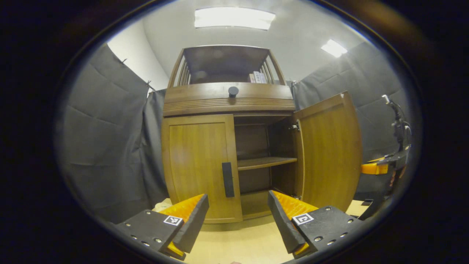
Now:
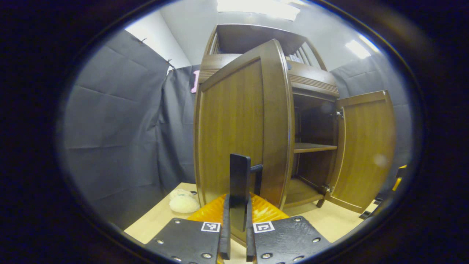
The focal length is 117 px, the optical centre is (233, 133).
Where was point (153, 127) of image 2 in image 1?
[137, 149]
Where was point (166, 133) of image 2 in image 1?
[149, 154]
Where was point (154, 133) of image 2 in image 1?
[138, 154]
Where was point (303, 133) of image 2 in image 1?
[272, 148]
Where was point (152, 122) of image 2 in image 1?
[136, 144]
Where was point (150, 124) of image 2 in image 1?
[134, 146]
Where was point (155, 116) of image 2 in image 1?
[138, 139]
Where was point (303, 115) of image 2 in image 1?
[269, 130]
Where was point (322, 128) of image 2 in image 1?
[284, 141]
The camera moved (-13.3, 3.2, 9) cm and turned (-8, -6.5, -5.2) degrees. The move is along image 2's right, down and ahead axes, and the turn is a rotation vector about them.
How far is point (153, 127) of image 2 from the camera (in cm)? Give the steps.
Same point in image 1: (137, 149)
Lens distortion: too large to triangulate
Estimated depth ≈ 102.3 cm
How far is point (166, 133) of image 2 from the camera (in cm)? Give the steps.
Same point in image 1: (149, 154)
Lens distortion: too large to triangulate
Estimated depth ≈ 111.6 cm
